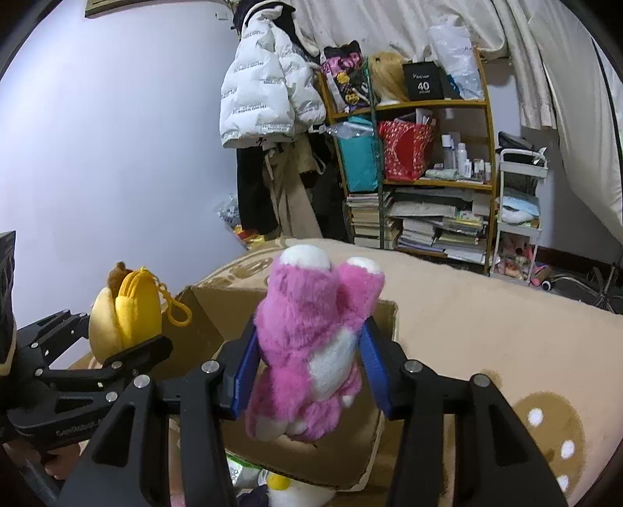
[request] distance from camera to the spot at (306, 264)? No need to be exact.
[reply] Close to 9 centimetres.
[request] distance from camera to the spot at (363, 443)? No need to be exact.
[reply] Close to 17 centimetres.
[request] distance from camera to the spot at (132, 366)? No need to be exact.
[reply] Close to 10 centimetres.
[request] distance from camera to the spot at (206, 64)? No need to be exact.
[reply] Close to 94 centimetres.
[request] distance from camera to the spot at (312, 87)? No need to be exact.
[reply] Close to 82 centimetres.
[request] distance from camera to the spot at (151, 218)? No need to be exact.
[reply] Close to 99 centimetres.
